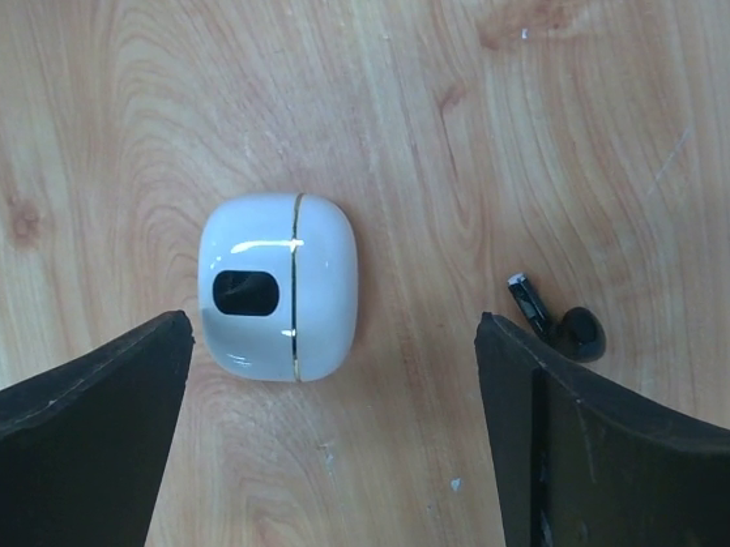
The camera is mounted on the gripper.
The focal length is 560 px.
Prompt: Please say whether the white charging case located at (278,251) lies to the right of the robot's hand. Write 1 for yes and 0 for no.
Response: 0

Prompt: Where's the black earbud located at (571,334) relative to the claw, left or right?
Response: Right.

